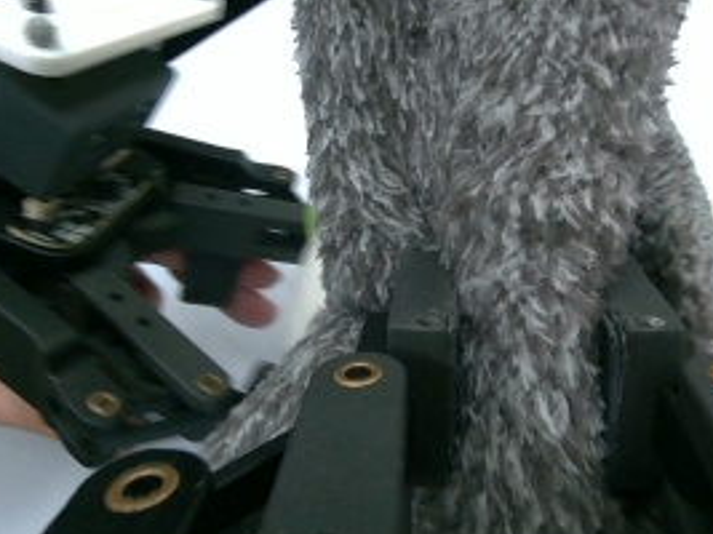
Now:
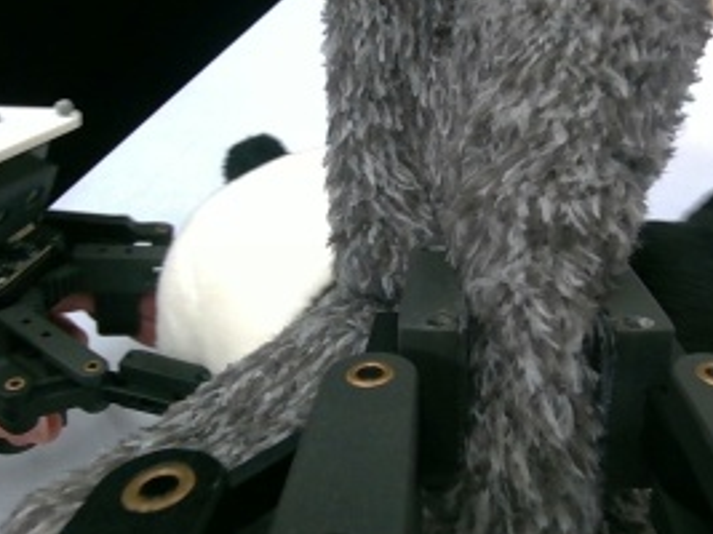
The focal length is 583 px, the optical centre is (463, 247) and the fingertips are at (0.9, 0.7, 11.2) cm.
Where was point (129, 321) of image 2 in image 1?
[221, 290]
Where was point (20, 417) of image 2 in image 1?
[100, 451]
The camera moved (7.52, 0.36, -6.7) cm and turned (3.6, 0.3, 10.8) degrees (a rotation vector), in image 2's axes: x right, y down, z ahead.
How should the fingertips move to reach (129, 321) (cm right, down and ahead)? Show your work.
In image 1: (221, 290)
Lens distortion: small
Corrected for the turn = (221, 290) rotated by (-3.6, -0.3, -10.8) degrees = (231, 373)
Disparity in x = 231 - 129 = 102 px
Pixels from centre = 231 - 463 = -232 px
Depth = (focal length · move right - pixels from centre · move ahead) / disparity = (583 · 7.52 - (-232) · (-6.7)) / 102 = (4384.16 - 1554.4) / 102 = 2829.76 / 102 = 27.7 cm
Right of the camera ≈ -16.0 cm
Down from the camera ≈ 3.6 cm
Offset = (right, down, depth) - fingertips = (-16.0, 3.6, 27.7) - (0.9, 0.7, 11.2) = (-16.9, 2.9, 16.5) cm
Between the fingers? no
